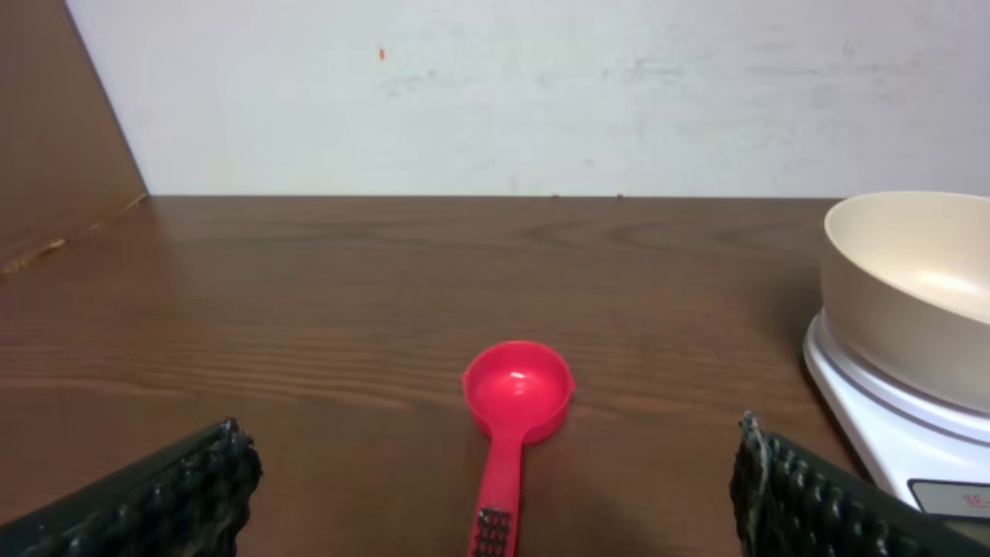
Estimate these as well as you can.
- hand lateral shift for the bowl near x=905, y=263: Right: 11.1 inches.
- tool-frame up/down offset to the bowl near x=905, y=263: Down: 2.7 inches.
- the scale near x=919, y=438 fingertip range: 11.1 inches.
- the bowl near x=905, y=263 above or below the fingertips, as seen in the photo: Above.
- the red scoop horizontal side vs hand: Right.
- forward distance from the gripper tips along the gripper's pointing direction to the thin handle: 3.9 inches.
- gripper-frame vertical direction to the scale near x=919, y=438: Down.
